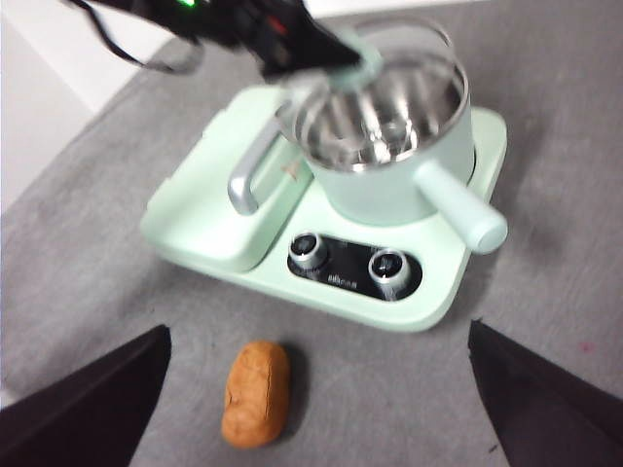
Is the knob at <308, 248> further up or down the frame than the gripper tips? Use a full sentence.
The knob at <308, 248> is further up in the frame.
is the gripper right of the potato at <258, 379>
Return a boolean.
True
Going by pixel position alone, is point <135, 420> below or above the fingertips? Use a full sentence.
Point <135, 420> appears below the fingertips in the image.
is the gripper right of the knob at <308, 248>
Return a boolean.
True
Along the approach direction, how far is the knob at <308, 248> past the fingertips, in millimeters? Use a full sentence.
Looking down the gripper's axis, the fingertips are behind the knob at <308, 248> by 266 mm.
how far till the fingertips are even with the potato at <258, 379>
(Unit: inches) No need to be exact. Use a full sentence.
The fingertips would draw even with the potato at <258, 379> after a forward move of 8 in.
